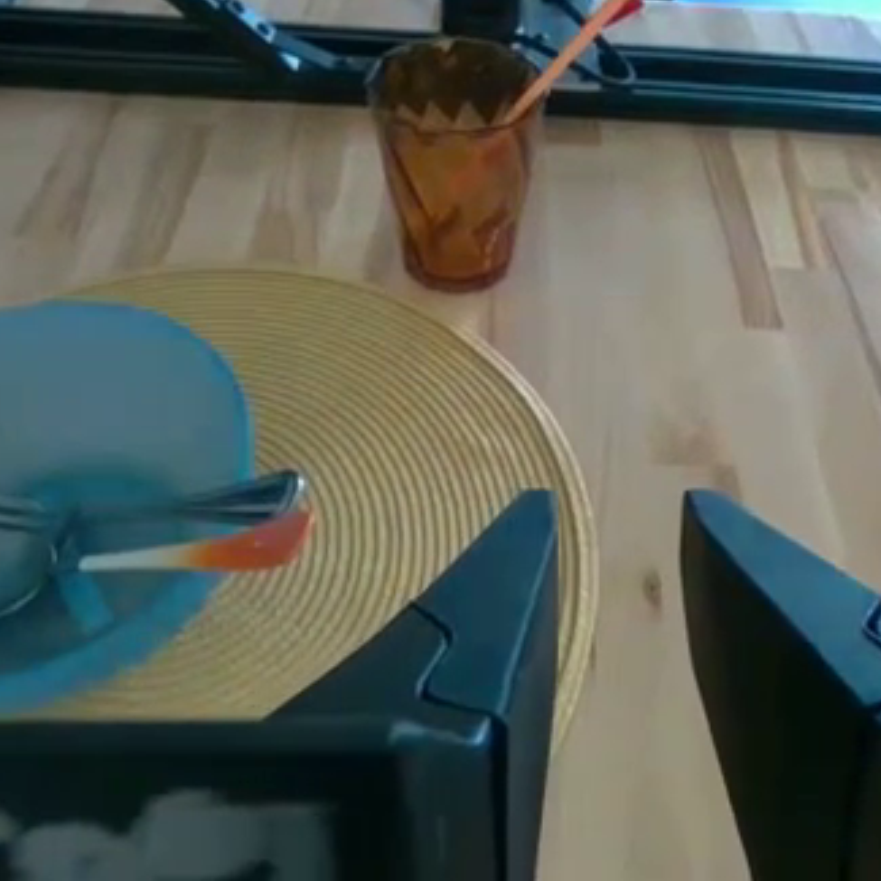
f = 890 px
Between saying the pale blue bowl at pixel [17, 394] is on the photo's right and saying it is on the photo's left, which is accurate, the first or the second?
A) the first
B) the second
B) the second
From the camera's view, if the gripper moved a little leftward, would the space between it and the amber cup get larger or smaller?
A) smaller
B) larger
A) smaller
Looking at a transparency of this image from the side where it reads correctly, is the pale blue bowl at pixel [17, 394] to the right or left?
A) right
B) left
B) left
